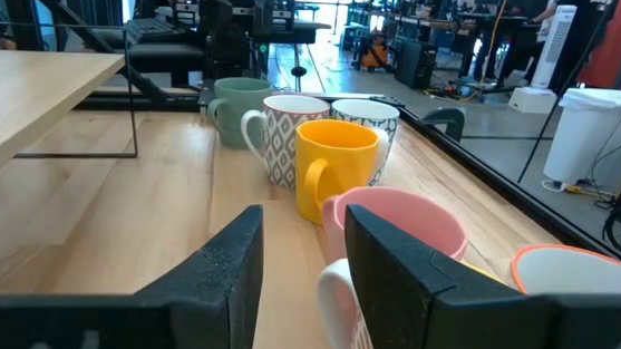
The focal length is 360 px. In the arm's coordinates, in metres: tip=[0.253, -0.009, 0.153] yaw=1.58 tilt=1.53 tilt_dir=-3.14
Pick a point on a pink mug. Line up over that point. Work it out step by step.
Pink mug: pixel (425, 216)
Where the gripper would land: below the picture
Offset right in the picture ≈ 0.109 m
Offset up in the picture ≈ 0.141 m
Picture right, in the arm's axes = (cos(yaw), sin(yaw)) = (cos(1.58), sin(1.58)) = (-0.009, 1.000)
Picture up, in the arm's axes = (-sin(yaw), cos(yaw)) = (-1.000, -0.009)
Move = offset right × picture right + offset up × picture up = 0.109 × (-0.009, 1.000) + 0.141 × (-1.000, -0.009) = (-0.142, 0.108) m
New position = tip + move = (0.253, -0.009) + (-0.142, 0.108) = (0.111, 0.099) m
Length of the move = √((-0.142)² + 0.108²) = 0.178 m
Lined up already (within 0.02 m)? 0.178 ≥ 0.02, so no
